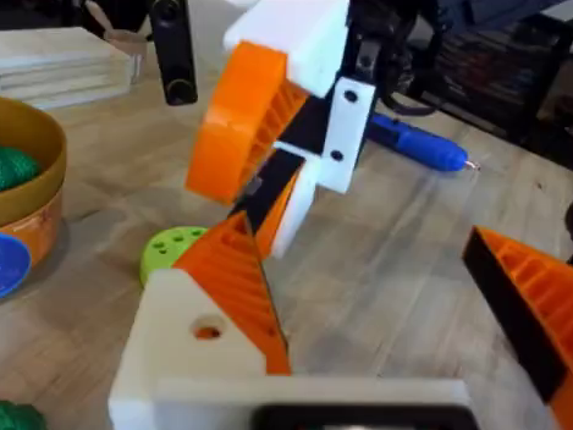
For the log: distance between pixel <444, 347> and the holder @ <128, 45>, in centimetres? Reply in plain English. The direct distance between pixel <444, 347> and the holder @ <128, 45> works out to 54.3 centimetres.
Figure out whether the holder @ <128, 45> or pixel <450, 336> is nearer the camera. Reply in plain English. Comparing pixel <450, 336> and the holder @ <128, 45>, the smaller distance from the camera belongs to pixel <450, 336>.
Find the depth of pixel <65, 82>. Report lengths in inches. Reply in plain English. Pixel <65, 82> is at a depth of 21.2 inches.
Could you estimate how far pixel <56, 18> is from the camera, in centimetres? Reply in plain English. In this image, the depth of pixel <56, 18> is roughly 278.4 centimetres.
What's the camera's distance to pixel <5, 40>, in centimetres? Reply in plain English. Pixel <5, 40> sits 52.0 centimetres from the camera.
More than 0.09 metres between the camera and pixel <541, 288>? Yep
